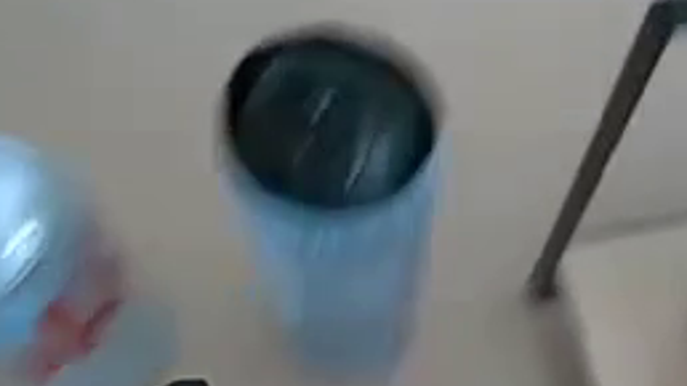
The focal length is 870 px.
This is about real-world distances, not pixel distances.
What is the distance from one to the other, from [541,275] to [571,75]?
0.112 m

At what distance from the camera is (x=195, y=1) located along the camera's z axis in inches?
16.97

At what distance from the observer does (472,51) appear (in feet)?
1.363

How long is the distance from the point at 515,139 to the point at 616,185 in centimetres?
5.0

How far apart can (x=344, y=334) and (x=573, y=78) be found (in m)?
0.187

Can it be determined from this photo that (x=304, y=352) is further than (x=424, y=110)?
Yes

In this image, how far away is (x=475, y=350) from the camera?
34.4cm

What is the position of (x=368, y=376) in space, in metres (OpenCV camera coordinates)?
(0.011, 0.074, 0.340)

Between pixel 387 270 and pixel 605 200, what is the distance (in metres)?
0.166

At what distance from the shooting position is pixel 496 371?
339mm

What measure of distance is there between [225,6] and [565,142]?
0.175 meters

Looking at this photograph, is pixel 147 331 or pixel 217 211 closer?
pixel 147 331

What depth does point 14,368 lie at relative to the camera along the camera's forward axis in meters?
0.253

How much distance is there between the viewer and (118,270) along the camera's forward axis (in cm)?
28.5

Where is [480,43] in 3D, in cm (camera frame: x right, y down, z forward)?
(6.7, -7.0, 41.8)

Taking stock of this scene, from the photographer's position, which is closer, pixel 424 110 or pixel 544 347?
pixel 424 110

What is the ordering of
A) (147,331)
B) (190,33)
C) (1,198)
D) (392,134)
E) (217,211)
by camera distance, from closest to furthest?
(392,134)
(1,198)
(147,331)
(217,211)
(190,33)

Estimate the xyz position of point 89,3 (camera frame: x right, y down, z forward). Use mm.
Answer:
(-120, -89, 431)

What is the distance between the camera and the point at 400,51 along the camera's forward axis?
416 mm

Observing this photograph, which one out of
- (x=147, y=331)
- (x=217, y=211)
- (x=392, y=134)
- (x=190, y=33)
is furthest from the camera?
(x=190, y=33)

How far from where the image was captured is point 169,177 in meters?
0.386

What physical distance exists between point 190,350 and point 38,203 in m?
0.125

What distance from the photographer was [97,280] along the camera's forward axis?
0.264 m
